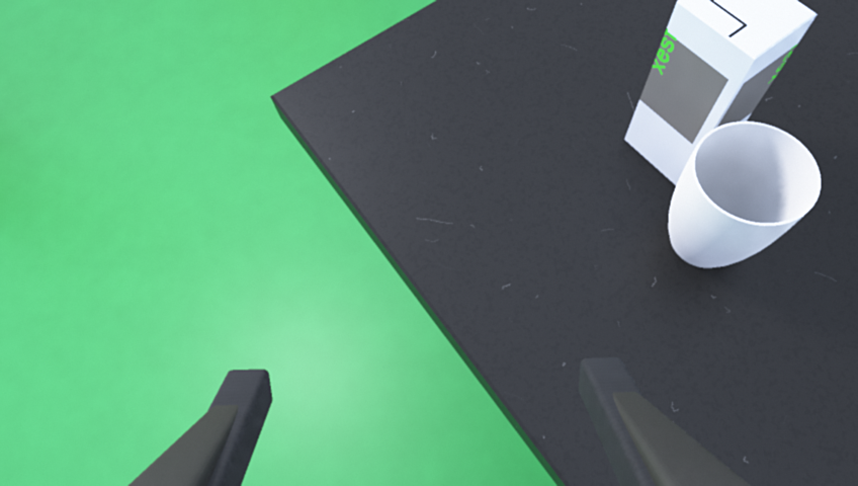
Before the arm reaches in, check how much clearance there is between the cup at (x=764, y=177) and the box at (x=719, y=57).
7 millimetres
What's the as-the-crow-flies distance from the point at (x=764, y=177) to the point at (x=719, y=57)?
83 millimetres
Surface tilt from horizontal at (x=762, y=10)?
0°
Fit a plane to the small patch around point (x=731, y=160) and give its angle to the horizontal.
85°
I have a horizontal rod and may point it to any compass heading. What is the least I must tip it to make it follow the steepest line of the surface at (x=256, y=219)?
0°
